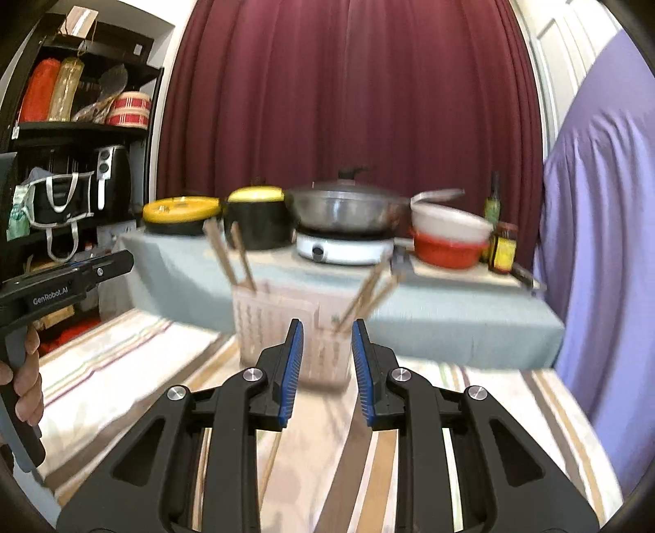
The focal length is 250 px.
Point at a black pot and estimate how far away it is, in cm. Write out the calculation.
Position in the image: (262, 215)
Edges: (254, 186), (261, 250)
Span in the image = sqrt((261 - 254)^2 + (250 - 186)^2) = 64 px
Actual span: about 18.0 cm
Distance from the camera = focal length * actual span / span in the image = 250 * 18.0 / 64 = 70.3 cm
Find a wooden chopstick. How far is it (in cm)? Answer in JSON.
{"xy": [210, 226], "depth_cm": 30.6}
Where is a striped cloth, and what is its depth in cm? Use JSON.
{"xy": [326, 472], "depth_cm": 21.0}
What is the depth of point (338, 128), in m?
0.88
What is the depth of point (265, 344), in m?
0.35
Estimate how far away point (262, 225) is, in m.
0.66
